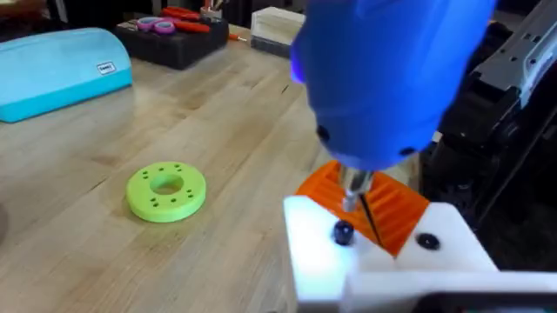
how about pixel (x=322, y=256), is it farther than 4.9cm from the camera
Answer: yep
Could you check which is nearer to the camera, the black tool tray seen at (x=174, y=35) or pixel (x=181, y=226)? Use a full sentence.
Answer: Of the two, the black tool tray seen at (x=174, y=35) and pixel (x=181, y=226), the one nearest the camera is pixel (x=181, y=226).
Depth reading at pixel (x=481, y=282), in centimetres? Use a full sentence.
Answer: The range from the camera to pixel (x=481, y=282) is 7.0cm.
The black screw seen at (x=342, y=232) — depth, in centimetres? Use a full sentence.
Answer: As far as I can tell, the black screw seen at (x=342, y=232) is 8.8cm from the camera.
